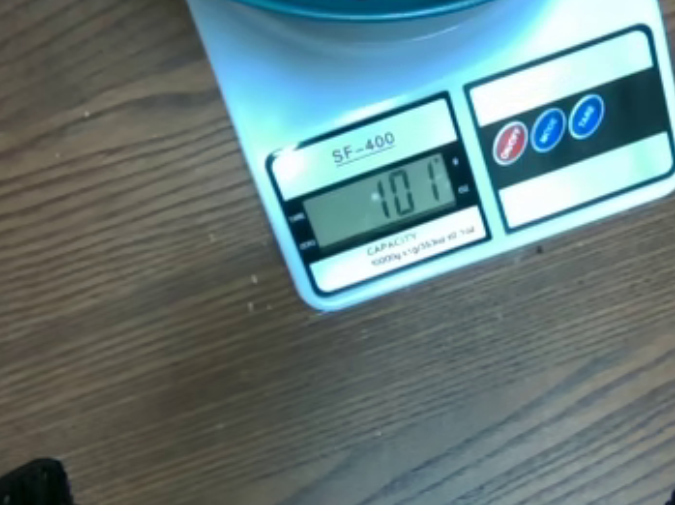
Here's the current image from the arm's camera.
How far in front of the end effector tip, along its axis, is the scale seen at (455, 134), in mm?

151 millimeters

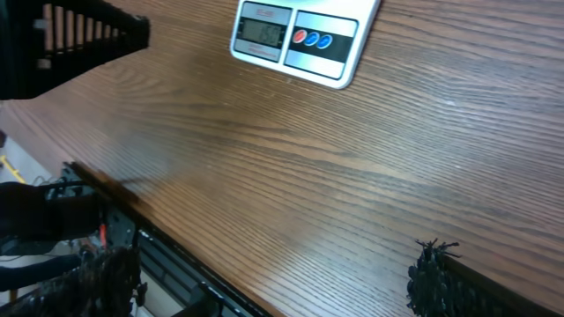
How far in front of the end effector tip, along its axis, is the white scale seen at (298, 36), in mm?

244 millimeters

